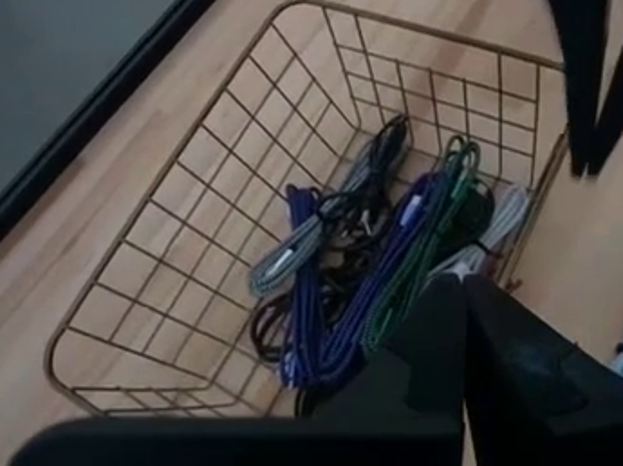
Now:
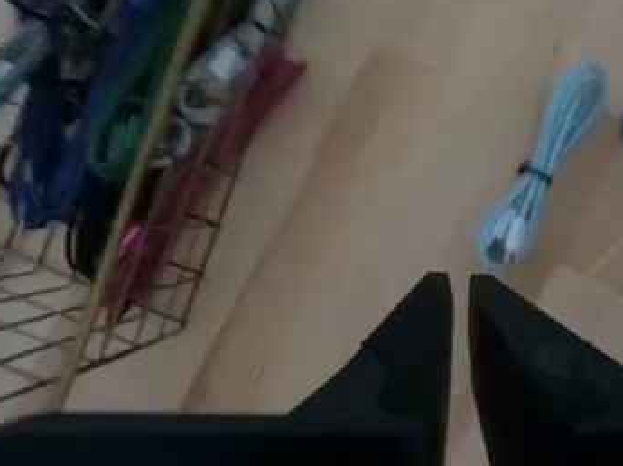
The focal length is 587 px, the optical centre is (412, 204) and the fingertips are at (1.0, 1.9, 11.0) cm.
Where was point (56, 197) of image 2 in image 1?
[326, 365]
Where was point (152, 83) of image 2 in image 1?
[408, 287]
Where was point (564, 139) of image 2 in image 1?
out of view
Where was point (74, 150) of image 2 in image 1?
[345, 330]
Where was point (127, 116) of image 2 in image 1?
[387, 309]
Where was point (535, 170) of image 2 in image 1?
out of view
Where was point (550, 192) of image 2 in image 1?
out of view
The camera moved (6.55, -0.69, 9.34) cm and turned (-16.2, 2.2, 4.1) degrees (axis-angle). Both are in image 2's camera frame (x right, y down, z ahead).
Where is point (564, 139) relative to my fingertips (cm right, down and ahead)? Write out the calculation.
Same point in image 1: out of view, so can't triangulate
Depth ≈ 28.9 cm
Right of the camera = (x - centre x) * depth / focal length = (564 - 412) * 28.9 / 587 = 7.5 cm
Down from the camera = (y - centre y) * depth / focal length = (139 - 204) * 28.9 / 587 = -3.2 cm
From the fingertips = (right, down, depth) - fingertips = (7.5, -3.2, 28.9) - (1.0, 1.9, 11.0) = (6.5, -5.1, 17.9) cm
Is that point where the fingertips would close? no
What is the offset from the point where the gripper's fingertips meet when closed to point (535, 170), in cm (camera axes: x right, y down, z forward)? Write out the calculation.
Same point in image 1: out of view, so can't triangulate
Depth ≈ 29.1 cm
Right of the camera = (x - centre x) * depth / focal length = (535 - 412) * 29.1 / 587 = 6.1 cm
Down from the camera = (y - centre y) * depth / focal length = (170 - 204) * 29.1 / 587 = -1.7 cm
From the fingertips = (right, down, depth) - fingertips = (6.1, -1.7, 29.1) - (1.0, 1.9, 11.0) = (5.1, -3.6, 18.1) cm
Is that point where the fingertips would close? no
